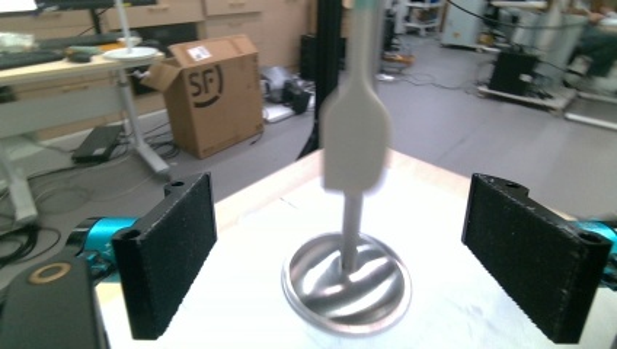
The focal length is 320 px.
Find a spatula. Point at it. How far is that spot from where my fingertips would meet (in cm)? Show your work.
Where the fingertips would meet: at (335, 195), depth ≈ 11.4 cm
Spatula: at (354, 122), depth ≈ 21.7 cm
Ahead = object depth − fingertip depth = 21.7 − 11.4 = 10.3 cm
Right of the fingertips ≈ 2.2 cm
Down from the fingertips ≈ -4.3 cm
Total distance = √(ahead² + right² + down²) = √(10.3² + 2.2² + (-4.3)²) = 11.4 cm
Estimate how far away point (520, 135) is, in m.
2.19
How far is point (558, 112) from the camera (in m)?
2.54
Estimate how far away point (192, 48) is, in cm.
166.5
